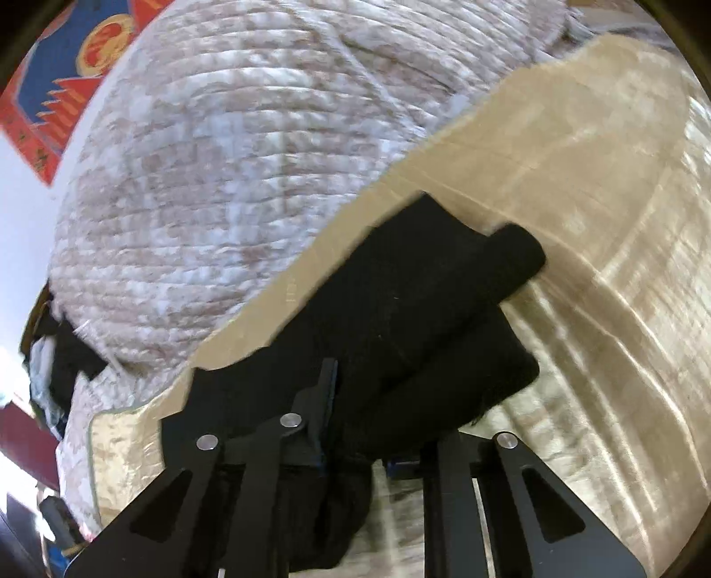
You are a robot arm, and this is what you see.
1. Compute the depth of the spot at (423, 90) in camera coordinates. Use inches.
12.6 inches or so.
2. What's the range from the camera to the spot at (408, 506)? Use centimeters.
Depth: 9.7 centimeters.
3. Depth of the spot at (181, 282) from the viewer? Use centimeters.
Its depth is about 41.8 centimeters.
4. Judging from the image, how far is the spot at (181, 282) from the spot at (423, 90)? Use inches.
Estimated: 20.4 inches.
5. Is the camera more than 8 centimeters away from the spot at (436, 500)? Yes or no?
No.
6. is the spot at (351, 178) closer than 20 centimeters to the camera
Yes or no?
No.
